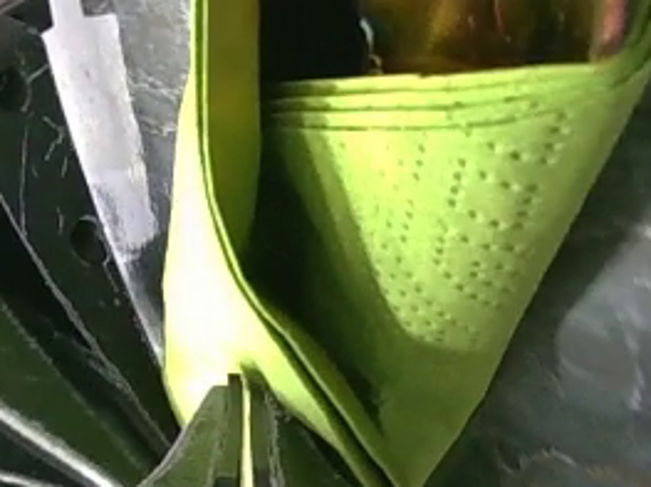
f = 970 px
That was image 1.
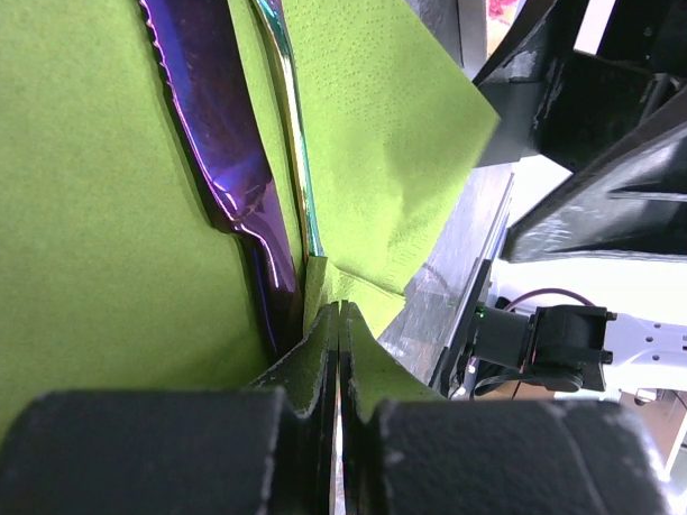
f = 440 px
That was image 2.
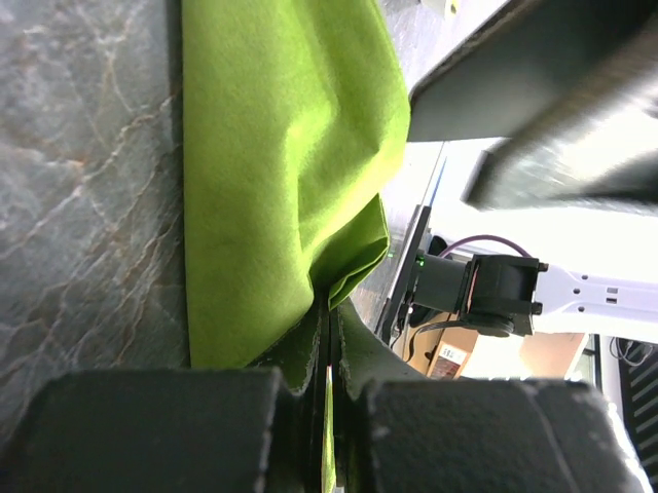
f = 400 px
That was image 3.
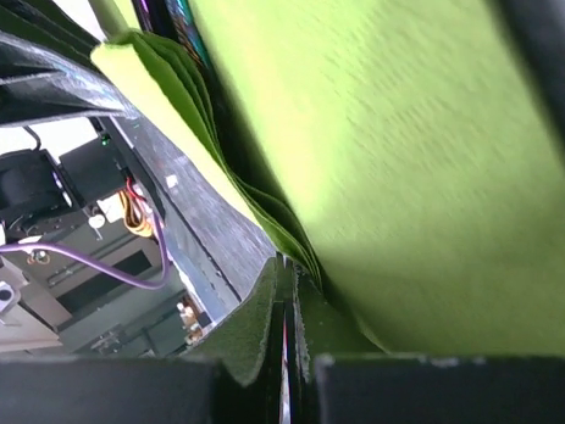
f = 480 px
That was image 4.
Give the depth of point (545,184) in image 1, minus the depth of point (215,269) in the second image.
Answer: -3 cm
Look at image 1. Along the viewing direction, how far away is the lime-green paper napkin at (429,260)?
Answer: 9 cm
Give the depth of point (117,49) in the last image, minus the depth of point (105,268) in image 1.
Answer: -7 cm
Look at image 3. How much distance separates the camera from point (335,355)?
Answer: 9 cm
